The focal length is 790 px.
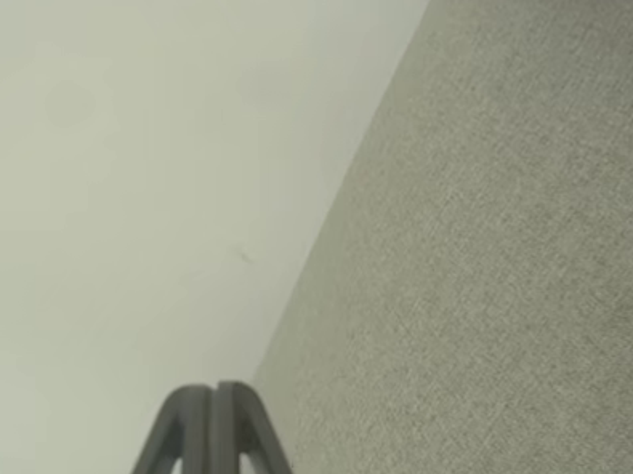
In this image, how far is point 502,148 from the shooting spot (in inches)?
13.04

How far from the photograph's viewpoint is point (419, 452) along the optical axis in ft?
0.97

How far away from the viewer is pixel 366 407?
347 mm

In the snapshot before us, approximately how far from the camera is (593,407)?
0.23 meters

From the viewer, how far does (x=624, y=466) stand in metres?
0.21

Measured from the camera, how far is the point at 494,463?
0.834 ft

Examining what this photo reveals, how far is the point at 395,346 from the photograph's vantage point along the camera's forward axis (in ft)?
1.14

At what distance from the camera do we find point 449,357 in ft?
0.99

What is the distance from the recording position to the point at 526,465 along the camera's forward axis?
0.24 meters
